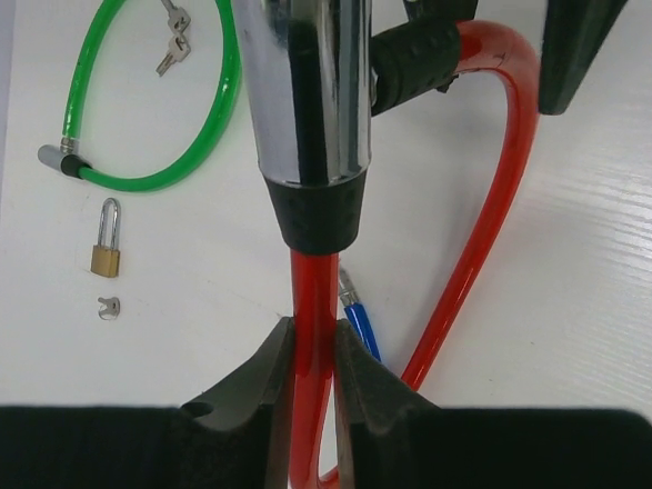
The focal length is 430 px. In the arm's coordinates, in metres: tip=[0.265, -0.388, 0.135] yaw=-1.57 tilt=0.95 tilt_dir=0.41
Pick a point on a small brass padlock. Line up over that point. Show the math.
Small brass padlock: pixel (106, 256)
Where the gripper would land: (420, 297)
Error right in the image ≈ -0.297 m
Error up in the image ≈ 0.025 m
Image right, in the arm's axes = (cos(yaw), sin(yaw)) = (cos(-1.57), sin(-1.57)) = (0.001, -1.000)
Image up, in the arm's axes = (-sin(yaw), cos(yaw)) = (1.000, 0.001)
Move = error right × image right + error up × image up = -0.297 × (0.001, -1.000) + 0.025 × (1.000, 0.001) = (0.025, 0.297) m
Goal = tip + move = (0.265, -0.388) + (0.025, 0.297) = (0.290, -0.091) m
Distance to move = √(0.025² + 0.297²) = 0.298 m
Lined up before moving (within 0.02 m)? 0.298 ≥ 0.02, so no
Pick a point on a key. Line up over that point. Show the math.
Key: pixel (180, 47)
Where the gripper would land: (420, 297)
Error right in the image ≈ -0.196 m
Error up in the image ≈ 0.193 m
Image right, in the arm's axes = (cos(yaw), sin(yaw)) = (cos(-1.57), sin(-1.57)) = (0.001, -1.000)
Image up, in the arm's axes = (-sin(yaw), cos(yaw)) = (1.000, 0.001)
Move = error right × image right + error up × image up = -0.196 × (0.001, -1.000) + 0.193 × (1.000, 0.001) = (0.193, 0.196) m
Goal = tip + move = (0.265, -0.388) + (0.193, 0.196) = (0.458, -0.192) m
Distance to move = √(0.193² + 0.196²) = 0.275 m
Lined up before moving (within 0.02 m)? 0.275 ≥ 0.02, so no
